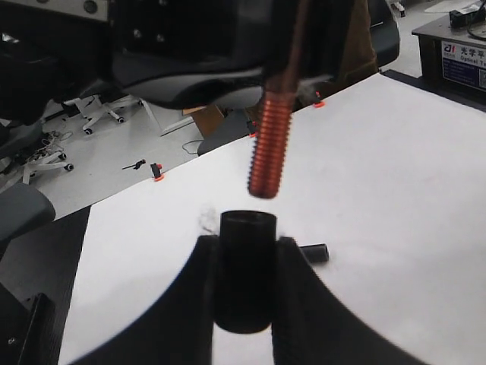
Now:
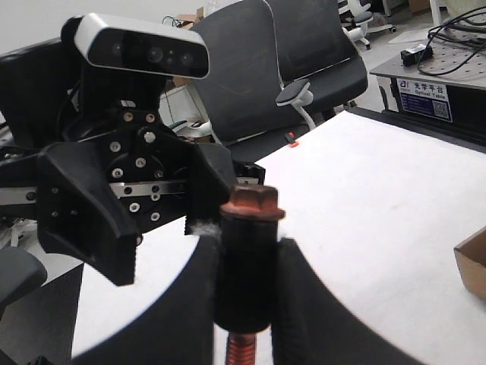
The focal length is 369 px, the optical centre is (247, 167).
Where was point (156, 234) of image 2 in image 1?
[165, 184]
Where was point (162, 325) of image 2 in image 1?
on the gripper
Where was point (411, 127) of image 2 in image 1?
[452, 96]
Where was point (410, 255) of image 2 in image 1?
[439, 233]
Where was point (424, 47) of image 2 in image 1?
[477, 8]
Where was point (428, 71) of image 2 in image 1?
[480, 34]
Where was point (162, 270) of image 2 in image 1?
[169, 220]
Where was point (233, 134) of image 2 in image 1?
hidden
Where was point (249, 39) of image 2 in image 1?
out of view
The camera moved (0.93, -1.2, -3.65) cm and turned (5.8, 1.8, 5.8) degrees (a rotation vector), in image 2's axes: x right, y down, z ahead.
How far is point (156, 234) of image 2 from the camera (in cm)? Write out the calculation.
Match in image 1: (165, 184)
Lens distortion: small
Without the rotation = (165, 184) rotated by (-5.8, -1.8, -5.8) degrees = (156, 231)
Parallax in y = 231 - 234 = -3 px, too small to triangulate
Depth by eye ≈ 69.5 cm
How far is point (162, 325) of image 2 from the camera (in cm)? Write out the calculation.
Match in image 1: it moves with the camera, so can't triangulate
Depth by eye ≈ 7.0 cm
